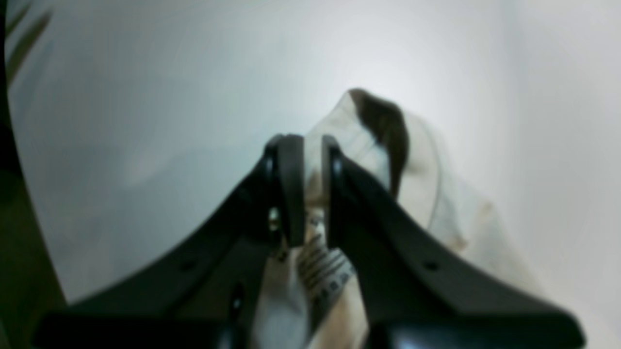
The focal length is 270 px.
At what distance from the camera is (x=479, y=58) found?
7.33 inches

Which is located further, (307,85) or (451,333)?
(307,85)

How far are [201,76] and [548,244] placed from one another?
0.834ft

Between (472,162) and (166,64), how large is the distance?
0.730 feet

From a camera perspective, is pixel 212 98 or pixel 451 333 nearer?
pixel 451 333

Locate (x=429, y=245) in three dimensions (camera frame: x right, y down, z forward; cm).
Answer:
(2.8, 1.7, 6.3)

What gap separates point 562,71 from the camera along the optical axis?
7.17 inches

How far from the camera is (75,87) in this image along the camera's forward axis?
0.625 feet

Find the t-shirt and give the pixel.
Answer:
[422, 165]

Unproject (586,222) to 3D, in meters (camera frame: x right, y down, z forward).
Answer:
(0.173, 0.030, 0.164)

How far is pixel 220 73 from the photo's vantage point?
7.43 inches

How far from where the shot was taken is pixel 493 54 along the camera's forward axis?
187 mm

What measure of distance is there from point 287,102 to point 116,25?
14.3 centimetres

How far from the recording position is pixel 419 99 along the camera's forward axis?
18.2 cm

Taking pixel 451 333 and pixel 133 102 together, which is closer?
pixel 451 333

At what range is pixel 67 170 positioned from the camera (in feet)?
0.603

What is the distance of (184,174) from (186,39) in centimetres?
10.0

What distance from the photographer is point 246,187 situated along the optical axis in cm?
8.8
